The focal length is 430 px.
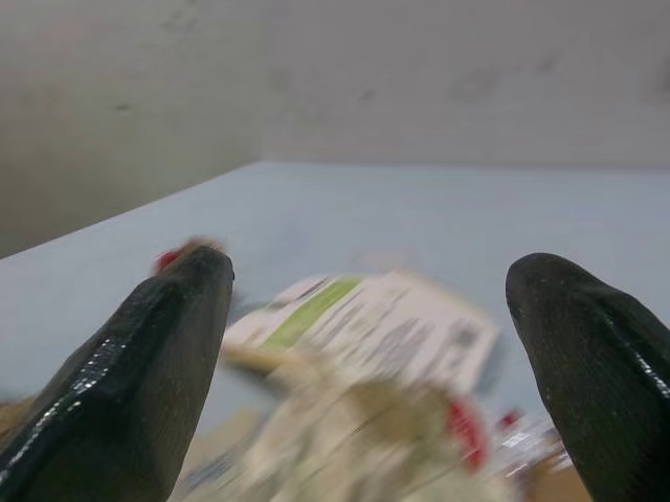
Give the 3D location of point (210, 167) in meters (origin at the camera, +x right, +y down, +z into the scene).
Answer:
(-0.271, -0.169, 0.932)

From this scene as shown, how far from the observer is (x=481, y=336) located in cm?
25.4

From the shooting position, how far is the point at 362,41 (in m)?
0.809

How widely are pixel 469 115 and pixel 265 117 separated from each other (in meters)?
0.403

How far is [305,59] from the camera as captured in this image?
0.825 meters

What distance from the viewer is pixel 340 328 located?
0.245 m

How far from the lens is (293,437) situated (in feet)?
0.544

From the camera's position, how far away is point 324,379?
17.9cm

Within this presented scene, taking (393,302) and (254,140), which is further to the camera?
(254,140)

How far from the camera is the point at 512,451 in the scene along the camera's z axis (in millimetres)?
169

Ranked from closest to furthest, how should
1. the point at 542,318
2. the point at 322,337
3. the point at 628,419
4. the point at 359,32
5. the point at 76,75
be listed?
the point at 628,419, the point at 542,318, the point at 322,337, the point at 359,32, the point at 76,75

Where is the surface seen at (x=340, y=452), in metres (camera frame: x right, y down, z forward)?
(0.002, 0.075, 0.152)

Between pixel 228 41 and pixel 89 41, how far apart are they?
1.105 feet

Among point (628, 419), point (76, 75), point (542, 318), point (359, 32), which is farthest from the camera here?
point (76, 75)

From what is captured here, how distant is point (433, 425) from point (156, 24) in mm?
956

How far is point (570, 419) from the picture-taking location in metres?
0.078

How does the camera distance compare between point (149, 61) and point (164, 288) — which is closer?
point (164, 288)

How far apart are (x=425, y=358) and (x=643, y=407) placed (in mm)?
177

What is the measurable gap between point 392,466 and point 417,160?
0.752m

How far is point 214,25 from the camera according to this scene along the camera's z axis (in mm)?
831

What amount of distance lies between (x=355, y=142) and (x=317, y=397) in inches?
28.46

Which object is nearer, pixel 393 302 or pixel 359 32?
pixel 393 302

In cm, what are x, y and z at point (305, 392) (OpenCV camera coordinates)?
(-1.3, 6.3, 18.2)
